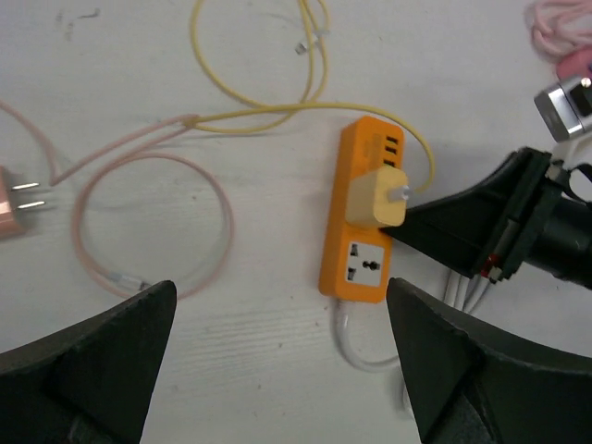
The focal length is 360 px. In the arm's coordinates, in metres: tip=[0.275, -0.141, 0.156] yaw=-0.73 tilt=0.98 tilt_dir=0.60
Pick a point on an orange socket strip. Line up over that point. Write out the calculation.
Orange socket strip: at (356, 253)
Going straight down, the gripper lands at: (226, 271)
Error right in the picture ≈ 0.101 m
Error up in the picture ≈ 0.016 m
Picture right, in the arm's axes = (cos(yaw), sin(yaw)) = (cos(-0.73), sin(-0.73)) = (0.745, -0.667)
Picture up, in the arm's axes = (-sin(yaw), cos(yaw)) = (0.667, 0.745)
Move = error right · picture right + error up · picture up = 0.101 · (0.745, -0.667) + 0.016 · (0.667, 0.745) = (0.086, -0.055) m
Target = tip + move = (0.275, -0.141) + (0.086, -0.055) = (0.361, -0.196) m
Length of the move = √(0.086² + (-0.055)²) = 0.102 m
Lined up to begin with (within 0.02 m)? 0.102 ≥ 0.02, so no
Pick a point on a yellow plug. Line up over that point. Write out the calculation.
Yellow plug: at (379, 193)
Going straight down, the gripper lands at: (226, 271)
Error right in the picture ≈ 0.097 m
Error up in the picture ≈ 0.058 m
Picture right, in the arm's axes = (cos(yaw), sin(yaw)) = (cos(-0.73), sin(-0.73)) = (0.745, -0.667)
Picture up, in the arm's axes = (-sin(yaw), cos(yaw)) = (0.667, 0.745)
Move = error right · picture right + error up · picture up = 0.097 · (0.745, -0.667) + 0.058 · (0.667, 0.745) = (0.111, -0.021) m
Target = tip + move = (0.275, -0.141) + (0.111, -0.021) = (0.386, -0.162) m
Length of the move = √(0.111² + (-0.021)²) = 0.113 m
Lined up to begin with (within 0.02 m)? 0.113 ≥ 0.02, so no
